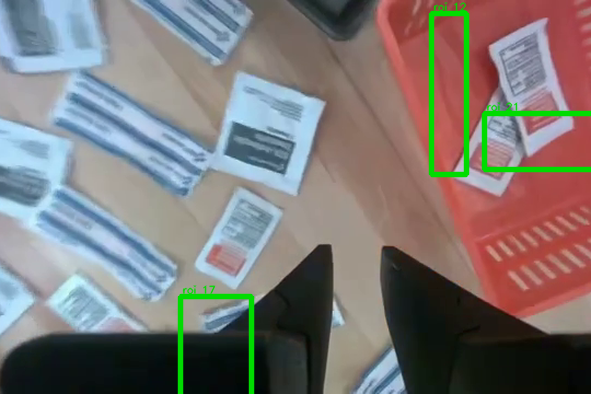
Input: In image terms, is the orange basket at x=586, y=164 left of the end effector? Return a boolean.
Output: False
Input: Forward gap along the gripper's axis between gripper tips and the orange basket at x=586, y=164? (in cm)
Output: 9.4cm
